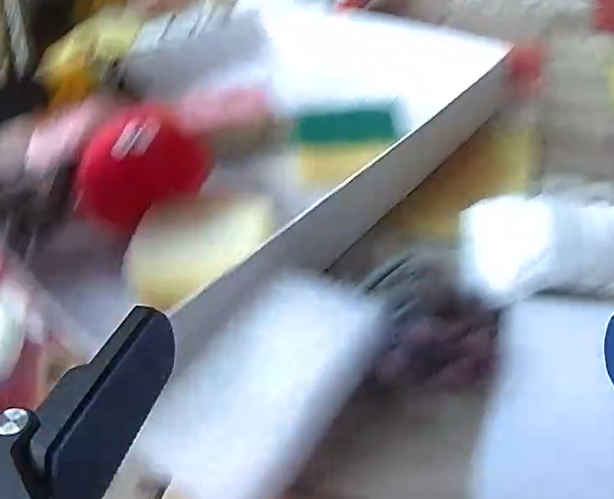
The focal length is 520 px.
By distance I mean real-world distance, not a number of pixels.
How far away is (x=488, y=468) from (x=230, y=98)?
0.840 feet

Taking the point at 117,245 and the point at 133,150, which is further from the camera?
the point at 117,245

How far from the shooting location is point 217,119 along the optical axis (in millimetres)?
291

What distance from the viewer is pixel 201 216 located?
226 mm

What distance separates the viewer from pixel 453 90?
32.4 cm

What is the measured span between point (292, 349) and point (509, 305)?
0.261 feet

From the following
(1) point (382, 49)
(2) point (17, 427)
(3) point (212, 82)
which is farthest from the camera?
(3) point (212, 82)

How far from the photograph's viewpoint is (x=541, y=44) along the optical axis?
400 mm

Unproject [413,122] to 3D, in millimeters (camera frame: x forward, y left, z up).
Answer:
(319, -68, 81)

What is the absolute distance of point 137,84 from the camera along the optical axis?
368 millimetres

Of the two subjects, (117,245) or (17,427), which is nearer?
(17,427)

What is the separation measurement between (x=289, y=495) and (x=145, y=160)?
147mm

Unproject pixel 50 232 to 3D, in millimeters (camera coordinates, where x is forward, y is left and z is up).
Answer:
(245, 134, 4)

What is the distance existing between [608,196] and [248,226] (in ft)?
0.602

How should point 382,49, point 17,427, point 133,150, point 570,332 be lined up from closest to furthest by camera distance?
point 17,427 < point 570,332 < point 133,150 < point 382,49

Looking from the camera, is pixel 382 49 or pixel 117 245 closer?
pixel 117 245

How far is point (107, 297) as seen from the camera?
0.756 feet

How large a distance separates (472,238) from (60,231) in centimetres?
20.2

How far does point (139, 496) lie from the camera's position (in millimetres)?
158

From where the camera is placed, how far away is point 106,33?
0.574m

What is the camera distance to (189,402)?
16.1 cm

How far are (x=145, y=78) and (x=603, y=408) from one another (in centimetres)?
37.4

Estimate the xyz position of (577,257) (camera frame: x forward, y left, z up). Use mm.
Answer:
(175, -100, -6)
